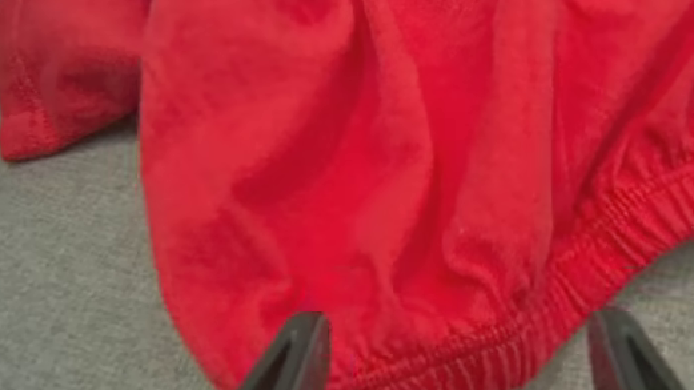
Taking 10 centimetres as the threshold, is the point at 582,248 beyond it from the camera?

Yep.

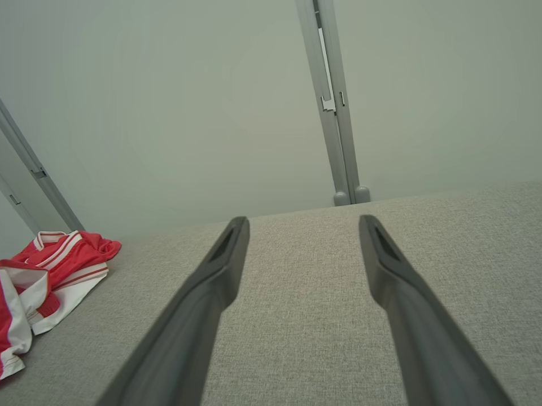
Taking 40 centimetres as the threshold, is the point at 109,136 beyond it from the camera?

Yep.

